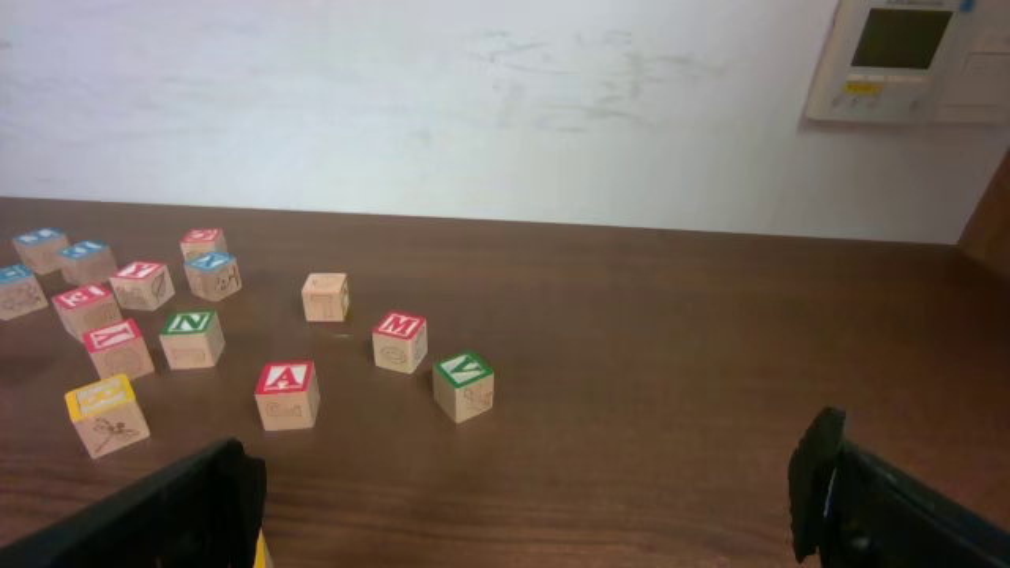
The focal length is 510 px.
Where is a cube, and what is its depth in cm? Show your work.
Position in the image: (106, 417)
Endpoints: (93, 384), (120, 449)
Size in the image = sqrt((120 - 93)**2 + (449 - 384)**2) = 70 px
True size ~ 4.2 cm
Distance from the camera = focal length * true size / size in the image = 510 * 4.2 / 70 = 30.6 cm
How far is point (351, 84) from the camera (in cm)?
54.8
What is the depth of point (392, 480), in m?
0.293
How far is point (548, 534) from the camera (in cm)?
26.8
